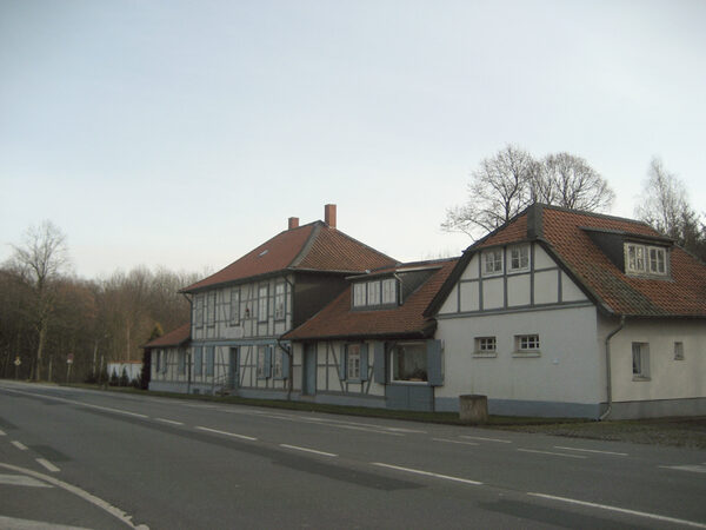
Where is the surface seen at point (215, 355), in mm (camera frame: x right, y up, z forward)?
(-8398, -5515, 44000)

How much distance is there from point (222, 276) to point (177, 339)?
22.5ft

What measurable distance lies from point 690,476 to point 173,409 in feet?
63.4

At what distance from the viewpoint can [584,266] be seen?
22.3m

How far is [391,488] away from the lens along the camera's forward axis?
8.84m

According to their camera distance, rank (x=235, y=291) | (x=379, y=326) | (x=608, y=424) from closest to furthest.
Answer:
(x=608, y=424)
(x=379, y=326)
(x=235, y=291)

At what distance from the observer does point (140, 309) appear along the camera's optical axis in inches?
3103

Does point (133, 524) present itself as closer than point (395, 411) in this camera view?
Yes

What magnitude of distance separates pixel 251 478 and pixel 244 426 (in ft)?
28.6

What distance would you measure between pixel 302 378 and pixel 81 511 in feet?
90.2

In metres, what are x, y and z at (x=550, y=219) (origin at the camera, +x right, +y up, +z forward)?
(6.58, 1.51, 23.97)

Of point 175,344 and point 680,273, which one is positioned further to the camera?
point 175,344

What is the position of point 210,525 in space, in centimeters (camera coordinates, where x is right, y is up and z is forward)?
(-136, -247, 682)

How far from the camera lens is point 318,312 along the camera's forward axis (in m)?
36.9

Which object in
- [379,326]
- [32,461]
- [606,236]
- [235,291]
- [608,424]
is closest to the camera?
[32,461]

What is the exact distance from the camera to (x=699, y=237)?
4200 centimetres

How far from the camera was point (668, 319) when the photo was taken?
22641 millimetres

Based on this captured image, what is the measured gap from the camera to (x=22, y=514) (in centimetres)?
748

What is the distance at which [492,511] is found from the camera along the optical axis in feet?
24.2

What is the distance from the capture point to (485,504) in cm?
777

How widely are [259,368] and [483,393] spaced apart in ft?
57.8

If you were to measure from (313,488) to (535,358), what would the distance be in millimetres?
14950

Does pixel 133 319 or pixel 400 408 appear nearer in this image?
pixel 400 408
